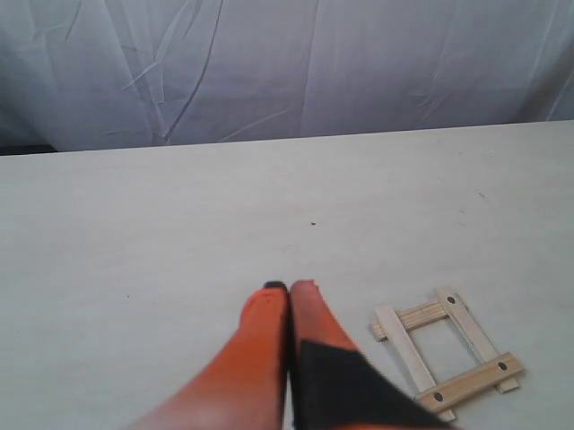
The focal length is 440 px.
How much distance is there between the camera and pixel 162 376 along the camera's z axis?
0.366 m

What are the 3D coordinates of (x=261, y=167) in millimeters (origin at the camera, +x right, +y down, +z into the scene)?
(-34, -39, 617)

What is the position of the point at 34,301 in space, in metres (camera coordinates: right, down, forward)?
(-0.229, 0.097, 0.407)

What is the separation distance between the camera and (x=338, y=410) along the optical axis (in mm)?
63

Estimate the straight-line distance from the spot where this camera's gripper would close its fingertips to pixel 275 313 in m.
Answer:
0.025

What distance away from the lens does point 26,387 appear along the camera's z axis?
346mm

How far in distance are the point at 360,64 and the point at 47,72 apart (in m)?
0.500

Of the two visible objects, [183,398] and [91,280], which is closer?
[183,398]

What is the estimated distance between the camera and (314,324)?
9.1 centimetres

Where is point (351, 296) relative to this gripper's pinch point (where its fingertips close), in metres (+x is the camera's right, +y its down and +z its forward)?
(0.065, 0.072, 0.334)

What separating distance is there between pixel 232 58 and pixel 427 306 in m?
0.481

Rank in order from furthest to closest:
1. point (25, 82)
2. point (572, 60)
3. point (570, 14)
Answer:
point (572, 60), point (570, 14), point (25, 82)

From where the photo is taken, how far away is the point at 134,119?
747mm

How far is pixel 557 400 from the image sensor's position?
38.7cm

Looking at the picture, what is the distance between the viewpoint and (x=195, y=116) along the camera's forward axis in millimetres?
765

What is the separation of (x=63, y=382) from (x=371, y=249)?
0.329 m

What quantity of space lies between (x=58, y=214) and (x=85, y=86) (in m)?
0.279

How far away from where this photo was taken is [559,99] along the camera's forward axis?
3.101 feet

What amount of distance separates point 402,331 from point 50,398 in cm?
29.9

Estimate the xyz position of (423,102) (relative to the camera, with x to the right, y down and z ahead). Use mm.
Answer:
(270, -181, 867)

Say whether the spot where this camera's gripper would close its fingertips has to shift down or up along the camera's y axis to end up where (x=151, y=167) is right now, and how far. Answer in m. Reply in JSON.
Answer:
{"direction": "up", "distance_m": 0.068}

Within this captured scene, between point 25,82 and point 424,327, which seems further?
point 25,82

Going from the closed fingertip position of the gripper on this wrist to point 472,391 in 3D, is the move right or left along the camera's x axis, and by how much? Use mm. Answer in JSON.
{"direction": "right", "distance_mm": 154}

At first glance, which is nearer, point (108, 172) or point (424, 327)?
point (424, 327)

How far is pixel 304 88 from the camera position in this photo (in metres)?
0.777

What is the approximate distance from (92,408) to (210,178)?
30.9 centimetres

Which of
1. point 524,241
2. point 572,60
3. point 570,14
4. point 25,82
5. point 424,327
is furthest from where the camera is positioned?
point 572,60
